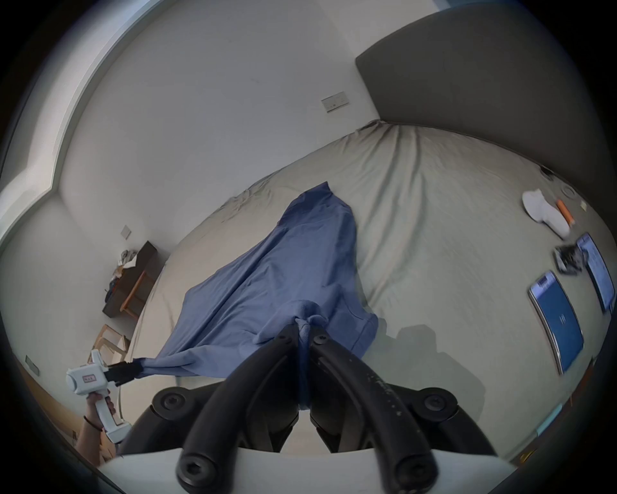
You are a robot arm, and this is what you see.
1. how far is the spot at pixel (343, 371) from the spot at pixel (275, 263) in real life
38.8 cm.
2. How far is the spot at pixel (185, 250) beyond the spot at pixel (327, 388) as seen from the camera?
101.6 cm.
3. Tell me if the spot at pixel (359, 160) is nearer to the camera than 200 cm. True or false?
True.
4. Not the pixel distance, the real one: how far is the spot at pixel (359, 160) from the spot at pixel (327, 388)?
75.8 cm.
